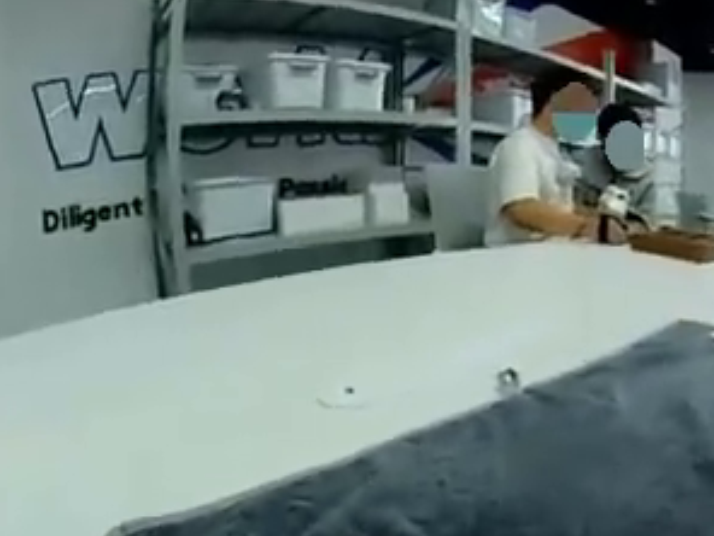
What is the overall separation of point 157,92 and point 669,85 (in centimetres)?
446.8

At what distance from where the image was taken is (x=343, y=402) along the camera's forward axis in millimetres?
437

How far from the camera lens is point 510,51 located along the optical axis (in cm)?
295.0

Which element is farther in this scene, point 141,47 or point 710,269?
point 141,47

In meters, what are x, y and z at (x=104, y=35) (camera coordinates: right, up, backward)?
(-1.316, 1.229, -2.202)

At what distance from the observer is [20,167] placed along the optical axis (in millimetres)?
2054

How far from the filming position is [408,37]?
112.93 inches

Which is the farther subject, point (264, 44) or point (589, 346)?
point (264, 44)

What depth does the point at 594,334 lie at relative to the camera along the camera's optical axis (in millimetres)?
583

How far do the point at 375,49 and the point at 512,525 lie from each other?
10.464 feet

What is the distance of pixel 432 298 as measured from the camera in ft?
2.64

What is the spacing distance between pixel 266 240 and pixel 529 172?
1.19 metres

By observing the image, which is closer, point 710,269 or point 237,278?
point 710,269

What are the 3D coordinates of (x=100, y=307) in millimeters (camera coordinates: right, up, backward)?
(-1305, -146, -2352)

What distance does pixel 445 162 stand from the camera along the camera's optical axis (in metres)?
3.36

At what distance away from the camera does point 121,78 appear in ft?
7.53

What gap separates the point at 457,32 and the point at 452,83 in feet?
2.16
